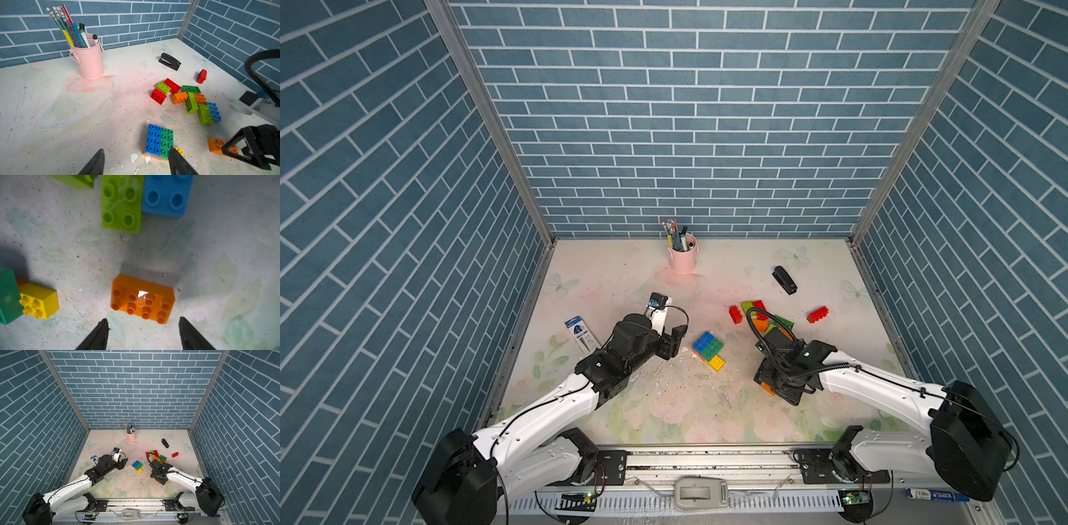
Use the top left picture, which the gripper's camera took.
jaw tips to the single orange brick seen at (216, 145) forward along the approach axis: 0.114 m
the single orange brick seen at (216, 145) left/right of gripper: right
